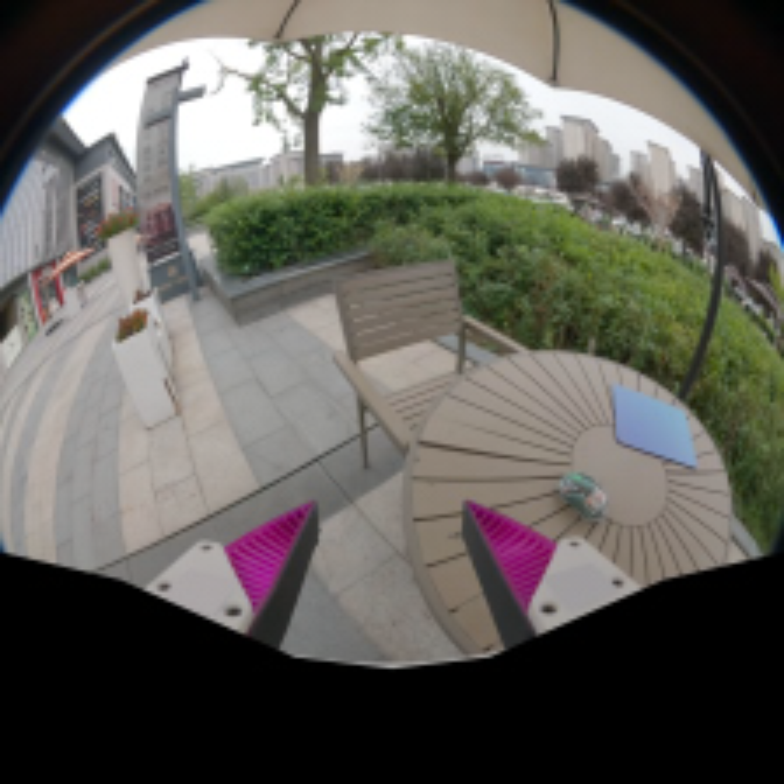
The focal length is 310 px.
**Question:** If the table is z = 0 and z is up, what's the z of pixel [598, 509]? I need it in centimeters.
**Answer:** It's 1.7 centimeters up.

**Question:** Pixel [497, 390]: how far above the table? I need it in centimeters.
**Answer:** Its height is 0.0 centimeters.

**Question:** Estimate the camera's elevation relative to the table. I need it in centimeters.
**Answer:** The camera is at 39.7 centimeters.

